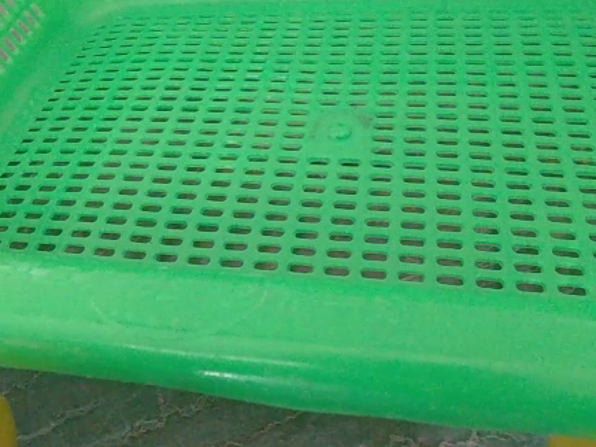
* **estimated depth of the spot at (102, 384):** 16.5cm.
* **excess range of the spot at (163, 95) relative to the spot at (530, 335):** 16.4cm.
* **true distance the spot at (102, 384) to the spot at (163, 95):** 12.9cm.
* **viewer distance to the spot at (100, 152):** 21.6cm.
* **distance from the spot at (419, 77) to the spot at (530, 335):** 17.4cm.
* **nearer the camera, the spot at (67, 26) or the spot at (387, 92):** The spot at (387, 92).
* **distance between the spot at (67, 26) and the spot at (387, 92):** 17.0cm.
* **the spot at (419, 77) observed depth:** 22.6cm.
